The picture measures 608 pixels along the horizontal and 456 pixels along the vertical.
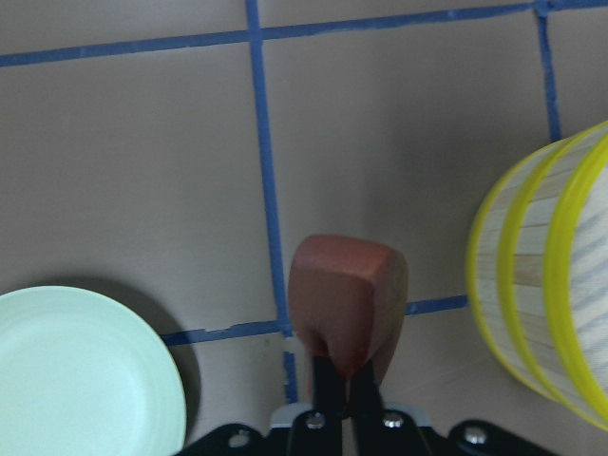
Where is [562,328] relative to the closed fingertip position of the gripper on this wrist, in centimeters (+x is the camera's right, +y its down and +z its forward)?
(12.7, -0.4, 7.8)

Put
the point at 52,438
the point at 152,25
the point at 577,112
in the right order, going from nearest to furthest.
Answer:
1. the point at 52,438
2. the point at 152,25
3. the point at 577,112

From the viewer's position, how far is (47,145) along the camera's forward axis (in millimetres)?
325

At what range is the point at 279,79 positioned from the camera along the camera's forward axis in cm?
36.1

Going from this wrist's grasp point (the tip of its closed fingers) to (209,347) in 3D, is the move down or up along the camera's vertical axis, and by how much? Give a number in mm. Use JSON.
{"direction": "down", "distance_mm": 31}

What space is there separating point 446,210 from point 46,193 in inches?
12.31

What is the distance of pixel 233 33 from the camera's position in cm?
35.5

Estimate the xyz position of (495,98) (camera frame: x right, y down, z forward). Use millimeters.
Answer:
(163, -113, 379)

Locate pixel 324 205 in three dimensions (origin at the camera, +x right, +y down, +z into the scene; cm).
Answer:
(1.5, -2.0, 35.9)

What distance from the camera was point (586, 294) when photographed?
23.6 centimetres

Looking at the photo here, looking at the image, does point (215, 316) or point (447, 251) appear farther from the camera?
point (447, 251)

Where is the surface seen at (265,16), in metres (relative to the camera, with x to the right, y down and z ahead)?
(-0.033, -0.174, 0.359)

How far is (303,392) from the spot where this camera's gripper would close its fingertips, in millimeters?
194

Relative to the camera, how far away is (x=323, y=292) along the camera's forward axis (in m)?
0.145

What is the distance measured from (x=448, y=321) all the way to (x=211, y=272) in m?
0.196

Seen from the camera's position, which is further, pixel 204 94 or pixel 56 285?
pixel 204 94

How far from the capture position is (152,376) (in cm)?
32.3

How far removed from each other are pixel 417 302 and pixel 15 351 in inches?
11.84

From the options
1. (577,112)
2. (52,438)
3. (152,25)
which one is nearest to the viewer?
(52,438)

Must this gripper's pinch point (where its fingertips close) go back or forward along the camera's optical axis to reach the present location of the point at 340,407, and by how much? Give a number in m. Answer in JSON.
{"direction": "back", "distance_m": 0.033}

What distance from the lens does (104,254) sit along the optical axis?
0.327 metres

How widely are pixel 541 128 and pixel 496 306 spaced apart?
0.177 meters

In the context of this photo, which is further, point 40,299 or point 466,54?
point 466,54

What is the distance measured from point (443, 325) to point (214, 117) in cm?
25.0

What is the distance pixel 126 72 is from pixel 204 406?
26.1 cm

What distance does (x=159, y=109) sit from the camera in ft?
1.121

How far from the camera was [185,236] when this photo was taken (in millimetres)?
338
